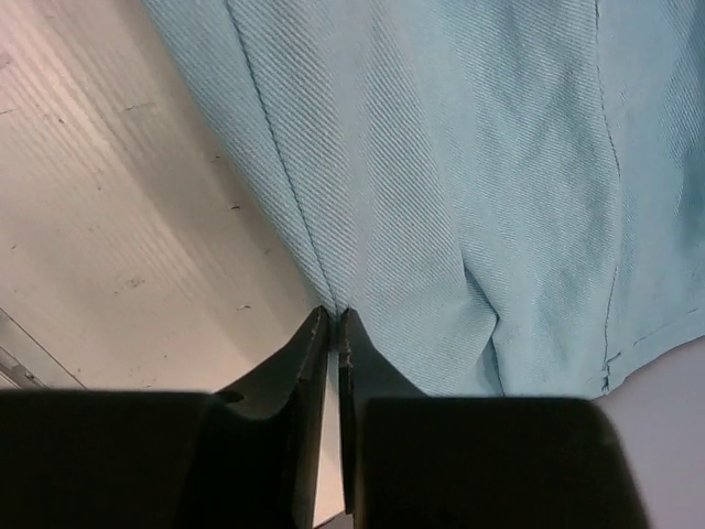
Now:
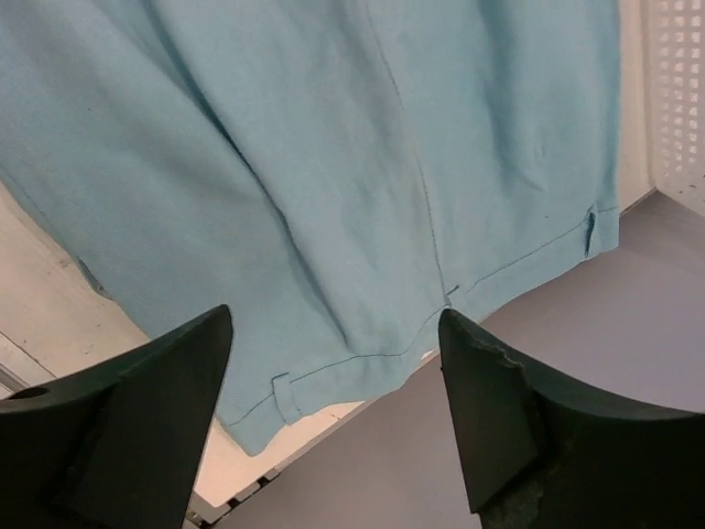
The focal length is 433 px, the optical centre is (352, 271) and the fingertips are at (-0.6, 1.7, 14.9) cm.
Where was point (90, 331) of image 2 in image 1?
[155, 362]
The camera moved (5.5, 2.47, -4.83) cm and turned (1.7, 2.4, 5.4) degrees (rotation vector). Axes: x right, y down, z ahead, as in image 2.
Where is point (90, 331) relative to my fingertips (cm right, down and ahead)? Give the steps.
Same point in image 1: (155, 362)
Lens distortion: small
Without the rotation = (155, 362) rotated by (-1.7, -2.4, -5.4) degrees = (142, 397)
Disparity in y = 397 - 331 = 66 px
Pixels from centre = 397 - 271 = 126 px
Depth = (focal length * move down - pixels from centre * move ahead) / disparity = (433 * 2.47 - 126 * (-4.83)) / 66 = (1069.51 - (-608.58)) / 66 = 1678.09 / 66 = 25.4 cm
Right of the camera ~ -15.5 cm
Down from the camera ~ 3.6 cm
Offset = (right, down, depth) - fingertips = (-15.5, 3.6, 25.4) - (-0.6, 1.7, 14.9) = (-14.9, 1.9, 10.5) cm
Between the fingers? no
